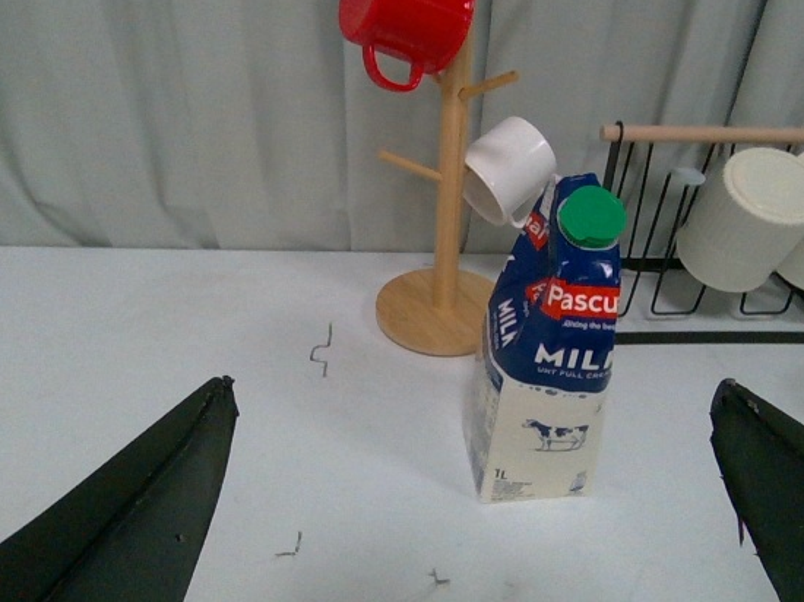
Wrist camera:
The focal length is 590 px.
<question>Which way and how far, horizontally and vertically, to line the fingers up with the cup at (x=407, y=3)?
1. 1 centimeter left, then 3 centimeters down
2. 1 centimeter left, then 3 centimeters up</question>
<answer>2. 1 centimeter left, then 3 centimeters up</answer>
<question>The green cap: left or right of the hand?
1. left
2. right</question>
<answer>2. right</answer>
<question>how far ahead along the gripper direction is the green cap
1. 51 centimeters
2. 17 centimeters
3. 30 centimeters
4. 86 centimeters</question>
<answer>2. 17 centimeters</answer>
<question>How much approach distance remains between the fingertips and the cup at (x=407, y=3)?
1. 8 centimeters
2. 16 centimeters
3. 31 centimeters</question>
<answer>3. 31 centimeters</answer>
